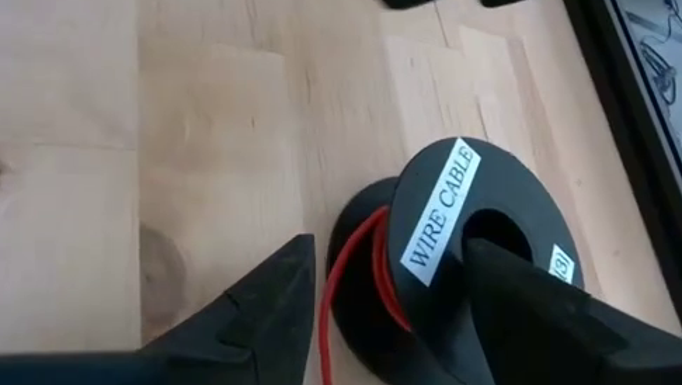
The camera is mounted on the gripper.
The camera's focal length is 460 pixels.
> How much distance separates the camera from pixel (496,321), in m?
0.086 m.
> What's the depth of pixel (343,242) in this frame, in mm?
134 mm.
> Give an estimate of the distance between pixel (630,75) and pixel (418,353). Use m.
0.191 m.
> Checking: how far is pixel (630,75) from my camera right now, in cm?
22.8 cm.
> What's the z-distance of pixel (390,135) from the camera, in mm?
157 mm.
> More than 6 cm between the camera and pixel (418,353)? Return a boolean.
True
